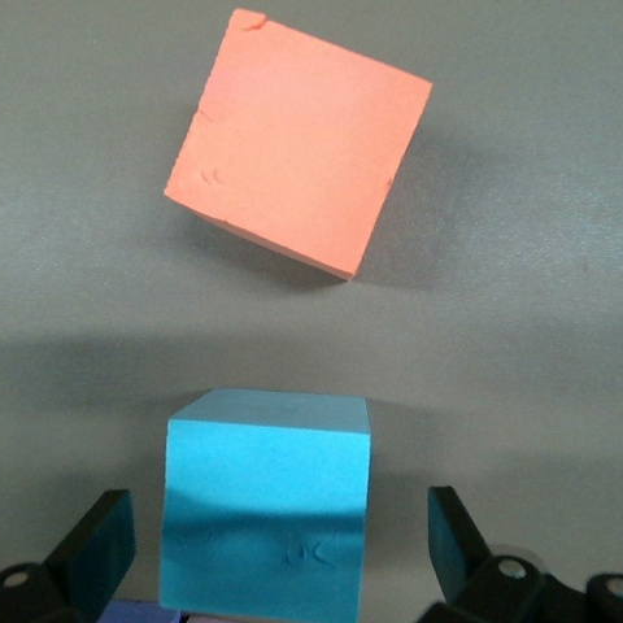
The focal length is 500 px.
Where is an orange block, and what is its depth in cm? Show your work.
Position in the image: (304, 123)
Opposite edges: (255, 241), (334, 46)
Size in pixels = √((334 − 255)² + (241 − 46)²) = 210 px
True size ≈ 6.0 cm
Depth = focal length × true size / size in pixels = 500 × 6.0 / 210 = 14.3 cm
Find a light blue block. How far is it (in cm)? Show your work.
Position in the image: (266, 486)
Opposite edges: (165, 498), (365, 511)
Size in pixels = √((365 − 165)² + (511 − 498)²) = 200 px
True size ≈ 6.0 cm
Depth = focal length × true size / size in pixels = 500 × 6.0 / 200 = 15.0 cm
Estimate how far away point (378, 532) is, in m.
0.206
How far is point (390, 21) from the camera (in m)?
0.200
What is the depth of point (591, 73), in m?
0.196
